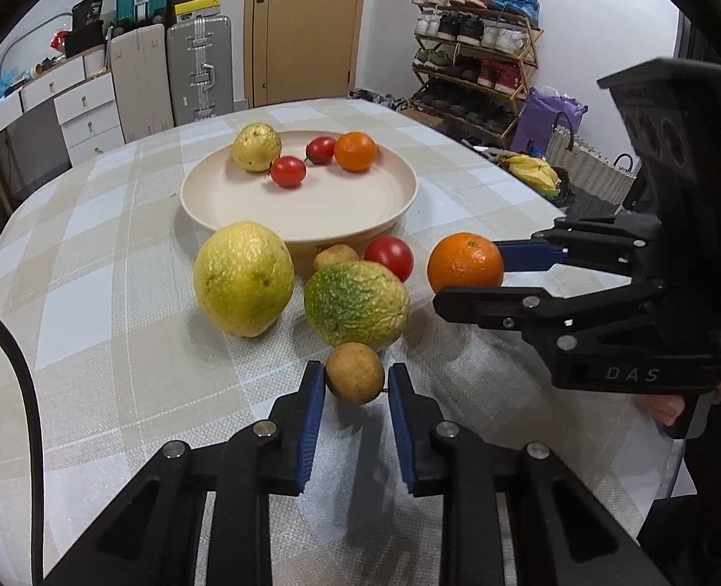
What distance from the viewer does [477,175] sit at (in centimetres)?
32.8

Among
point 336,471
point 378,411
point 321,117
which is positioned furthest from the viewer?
point 321,117

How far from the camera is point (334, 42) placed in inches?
69.91

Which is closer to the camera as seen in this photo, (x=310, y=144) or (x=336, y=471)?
(x=336, y=471)

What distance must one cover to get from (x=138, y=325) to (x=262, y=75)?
2.299 meters

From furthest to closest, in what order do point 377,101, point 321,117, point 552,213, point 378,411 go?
point 377,101 > point 321,117 > point 552,213 > point 378,411

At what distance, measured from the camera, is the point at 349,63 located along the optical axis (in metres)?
1.992

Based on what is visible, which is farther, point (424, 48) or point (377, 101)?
point (377, 101)

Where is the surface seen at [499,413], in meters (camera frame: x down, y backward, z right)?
(0.064, -0.141, 0.075)

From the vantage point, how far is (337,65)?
195.4cm

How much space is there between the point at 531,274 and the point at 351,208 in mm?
157

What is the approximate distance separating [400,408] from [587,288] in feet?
0.766

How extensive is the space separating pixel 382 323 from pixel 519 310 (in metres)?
0.059

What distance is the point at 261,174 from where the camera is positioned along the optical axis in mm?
266

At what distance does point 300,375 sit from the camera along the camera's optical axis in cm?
14.7

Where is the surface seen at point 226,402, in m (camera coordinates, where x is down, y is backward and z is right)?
(0.054, -0.131, -0.065)

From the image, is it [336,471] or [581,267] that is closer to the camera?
[336,471]

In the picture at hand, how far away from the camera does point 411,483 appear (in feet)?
0.218

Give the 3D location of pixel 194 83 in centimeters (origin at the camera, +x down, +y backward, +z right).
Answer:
(-108.9, -111.2, -85.8)

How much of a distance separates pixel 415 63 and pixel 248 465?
1.900 meters

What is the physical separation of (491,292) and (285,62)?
2406 mm

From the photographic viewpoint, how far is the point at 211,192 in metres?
0.237

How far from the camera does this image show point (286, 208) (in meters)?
0.232
